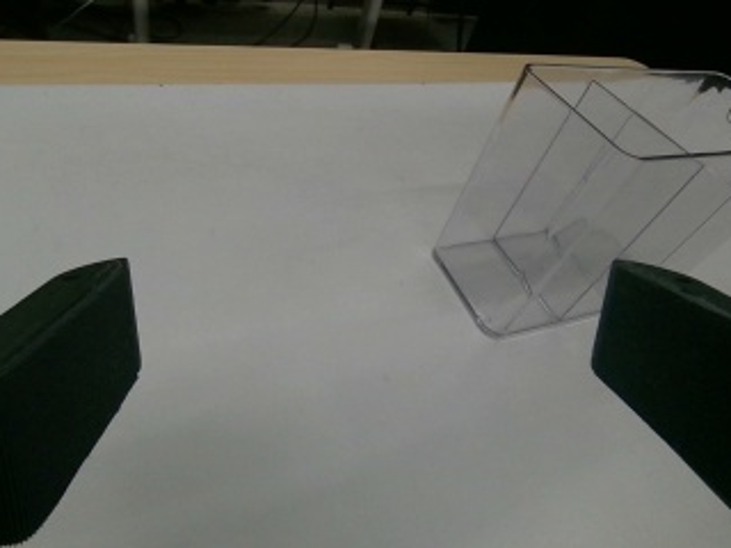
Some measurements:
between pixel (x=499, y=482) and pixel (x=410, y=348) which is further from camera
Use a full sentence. Of pixel (x=499, y=482) and pixel (x=410, y=348), the one sitting further away is pixel (x=410, y=348).
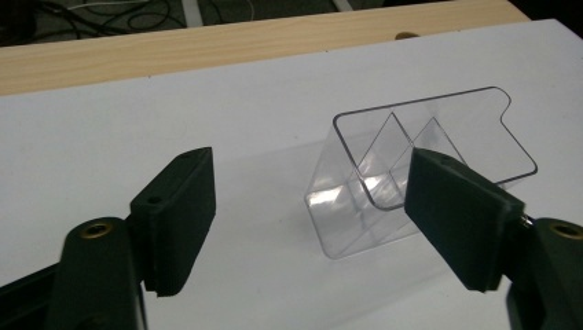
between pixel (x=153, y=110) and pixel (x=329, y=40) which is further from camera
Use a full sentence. Of pixel (x=153, y=110) and pixel (x=329, y=40), the one sitting further away is pixel (x=329, y=40).
